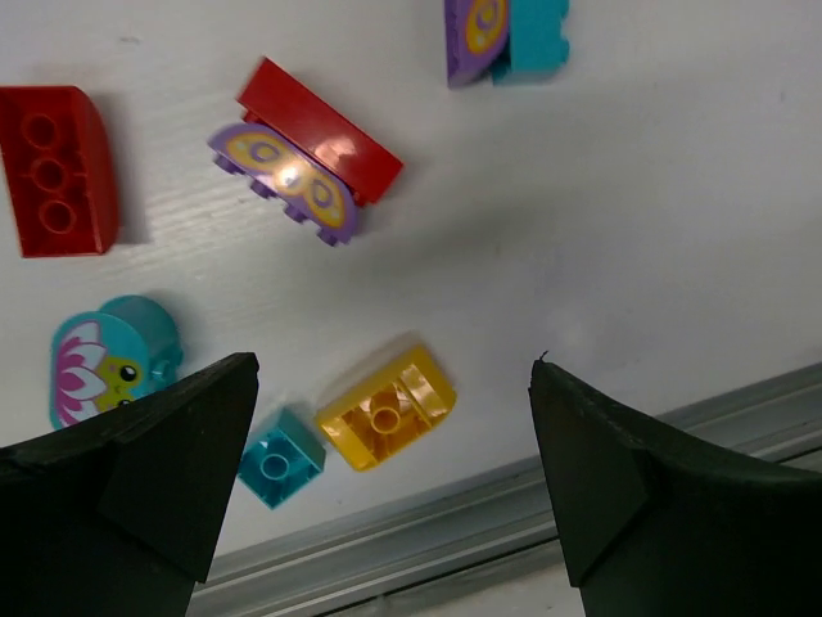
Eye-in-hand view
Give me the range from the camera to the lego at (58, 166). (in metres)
Approximately 0.193 metres.

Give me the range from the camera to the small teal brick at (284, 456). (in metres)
Approximately 0.227 metres.

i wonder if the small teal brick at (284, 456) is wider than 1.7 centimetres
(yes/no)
yes

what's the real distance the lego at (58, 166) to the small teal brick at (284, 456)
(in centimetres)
Around 14.9 centimetres.

